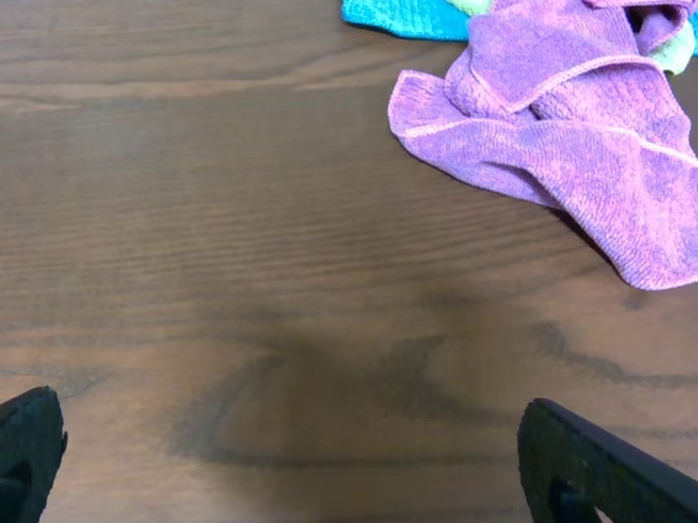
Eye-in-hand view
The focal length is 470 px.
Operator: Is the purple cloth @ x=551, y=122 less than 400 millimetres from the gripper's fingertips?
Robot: yep
